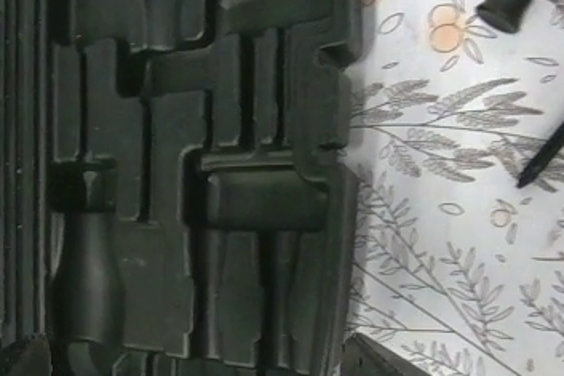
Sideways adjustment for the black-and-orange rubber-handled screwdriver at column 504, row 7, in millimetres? 101 mm right, approximately.
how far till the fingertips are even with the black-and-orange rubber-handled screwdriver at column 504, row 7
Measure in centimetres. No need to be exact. Close to 12 cm.
